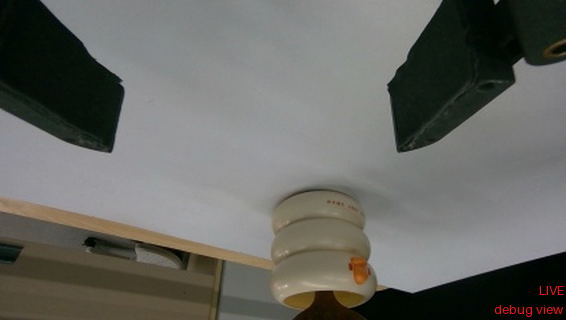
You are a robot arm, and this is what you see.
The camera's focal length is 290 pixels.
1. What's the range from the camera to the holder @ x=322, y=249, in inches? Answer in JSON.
{"result_in": 10.3}
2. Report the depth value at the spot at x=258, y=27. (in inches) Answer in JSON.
{"result_in": 6.7}
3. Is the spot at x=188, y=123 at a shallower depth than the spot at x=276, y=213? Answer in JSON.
{"result": true}
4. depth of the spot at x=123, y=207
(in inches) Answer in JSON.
{"result_in": 13.2}
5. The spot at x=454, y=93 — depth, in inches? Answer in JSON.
{"result_in": 2.4}
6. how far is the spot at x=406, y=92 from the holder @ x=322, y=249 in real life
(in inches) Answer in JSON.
{"result_in": 8.2}
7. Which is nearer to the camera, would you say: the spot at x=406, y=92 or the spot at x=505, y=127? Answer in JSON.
{"result": "spot at x=406, y=92"}
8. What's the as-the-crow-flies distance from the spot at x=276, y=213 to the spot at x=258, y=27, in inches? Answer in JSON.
{"result_in": 7.7}
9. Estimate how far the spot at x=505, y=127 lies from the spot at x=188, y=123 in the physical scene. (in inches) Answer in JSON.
{"result_in": 10.0}
